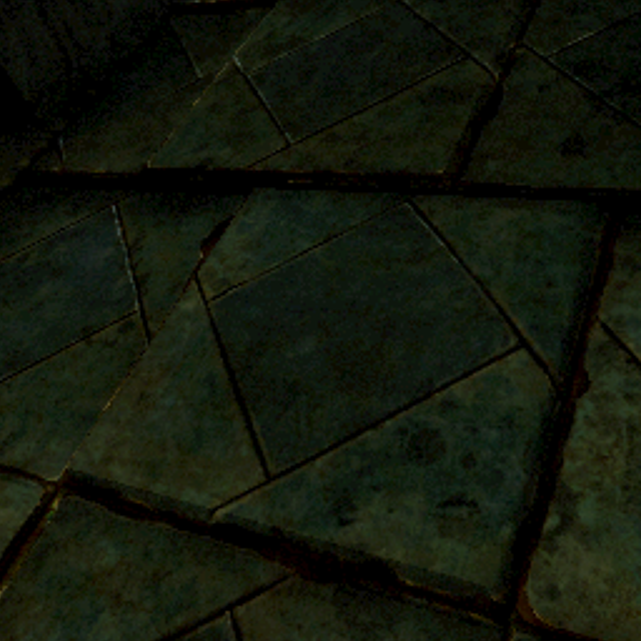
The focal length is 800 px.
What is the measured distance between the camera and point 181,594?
1245mm

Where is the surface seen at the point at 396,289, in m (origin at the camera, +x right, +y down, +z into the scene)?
(0.14, -0.06, 1.44)

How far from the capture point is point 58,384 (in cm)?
162

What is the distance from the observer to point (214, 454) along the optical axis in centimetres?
134

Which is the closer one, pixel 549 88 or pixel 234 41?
pixel 549 88

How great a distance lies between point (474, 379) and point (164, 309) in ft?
2.30

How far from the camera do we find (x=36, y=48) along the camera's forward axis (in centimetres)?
216

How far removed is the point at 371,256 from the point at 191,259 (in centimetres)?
44

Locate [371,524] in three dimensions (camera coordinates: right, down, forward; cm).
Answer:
(7, 28, 116)

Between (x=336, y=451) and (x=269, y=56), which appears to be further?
(x=269, y=56)

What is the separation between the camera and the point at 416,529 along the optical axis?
3.71ft

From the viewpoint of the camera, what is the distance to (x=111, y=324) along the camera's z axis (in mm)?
1686

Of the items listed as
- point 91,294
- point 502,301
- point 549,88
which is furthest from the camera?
point 91,294

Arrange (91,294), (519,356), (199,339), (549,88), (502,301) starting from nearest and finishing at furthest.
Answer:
(519,356) < (502,301) < (199,339) < (549,88) < (91,294)

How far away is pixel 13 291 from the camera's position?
1.88m

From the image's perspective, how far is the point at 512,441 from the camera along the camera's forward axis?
117 centimetres

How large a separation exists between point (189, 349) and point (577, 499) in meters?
0.75

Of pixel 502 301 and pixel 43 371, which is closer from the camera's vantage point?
pixel 502 301

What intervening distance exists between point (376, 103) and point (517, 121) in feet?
1.10

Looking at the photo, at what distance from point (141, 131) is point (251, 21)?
530 millimetres

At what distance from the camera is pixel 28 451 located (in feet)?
4.99

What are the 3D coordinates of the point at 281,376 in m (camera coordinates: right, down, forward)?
(-0.07, 0.09, 1.40)

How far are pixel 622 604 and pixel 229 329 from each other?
0.82 metres
